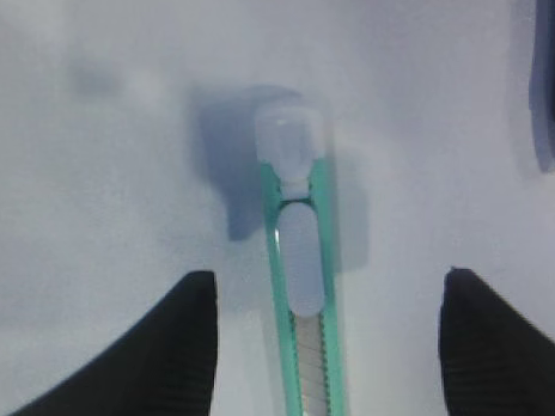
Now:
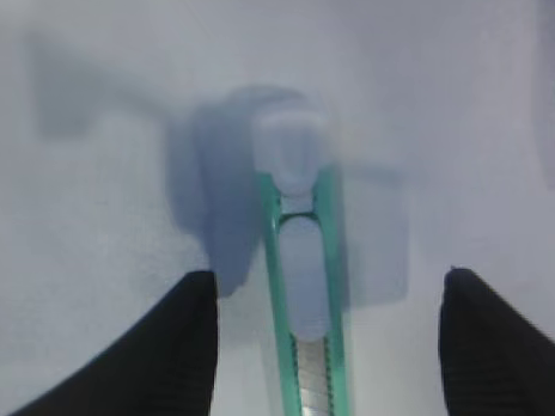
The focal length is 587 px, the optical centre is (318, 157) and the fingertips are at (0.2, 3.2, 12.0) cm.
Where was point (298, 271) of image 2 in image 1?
[296, 252]
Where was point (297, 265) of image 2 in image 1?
[294, 247]
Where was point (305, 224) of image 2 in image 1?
[302, 209]
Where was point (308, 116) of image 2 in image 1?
[304, 111]
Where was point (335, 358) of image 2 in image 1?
[329, 333]
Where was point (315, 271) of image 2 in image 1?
[311, 253]
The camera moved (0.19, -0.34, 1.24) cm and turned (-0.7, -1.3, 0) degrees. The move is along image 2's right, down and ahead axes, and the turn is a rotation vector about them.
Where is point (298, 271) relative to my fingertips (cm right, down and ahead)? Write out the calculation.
In image 1: (296, 252)
Lens distortion: small
With the camera's turn undone = (296, 252) rotated by (0.7, 1.3, 0) degrees = (309, 245)
Parallax in y = 245 − 271 = -26 px
Pixels from centre = 245 − 157 = 88 px
Depth = (focal length × move down − pixels from centre × move ahead) ÷ parallax = (587 × (-0.34) − 88 × 1.24) ÷ (-26) = (-199.58 − 109.12) ÷ (-26) = -308.7 ÷ (-26) = 11.9 cm
Right of the camera = (x − centre x) × depth ÷ focal length = (298 − 318) × 11.9 ÷ 587 = -0.4 cm
Down from the camera = (y − centre y) × depth ÷ focal length = (271 − 157) × 11.9 ÷ 587 = 2.3 cm
Offset = (right, down, depth) − fingertips = (-0.4, 2.3, 11.9) − (0.2, 3.2, 12.0) = (-0.6, -0.9, -0.1) cm
Between the fingers? yes
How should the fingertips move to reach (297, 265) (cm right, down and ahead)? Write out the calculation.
In image 1: (294, 247)
Lens distortion: small
With the camera's turn undone = (294, 247) rotated by (0.7, 1.3, 0) degrees = (307, 240)
Parallax in y = 240 − 265 = -25 px
Pixels from centre = 240 − 157 = 83 px
Depth = (focal length × move down − pixels from centre × move ahead) ÷ parallax = (587 × (-0.34) − 83 × 1.24) ÷ (-25) = (-199.58 − 102.92) ÷ (-25) = -302.5 ÷ (-25) = 12.1 cm
Right of the camera = (x − centre x) × depth ÷ focal length = (297 − 318) × 12.1 ÷ 587 = -0.4 cm
Down from the camera = (y − centre y) × depth ÷ focal length = (265 − 157) × 12.1 ÷ 587 = 2.2 cm
Offset = (right, down, depth) − fingertips = (-0.4, 2.2, 12.1) − (0.2, 3.2, 12.0) = (-0.6, -1.0, 0.1) cm
Between the fingers? yes
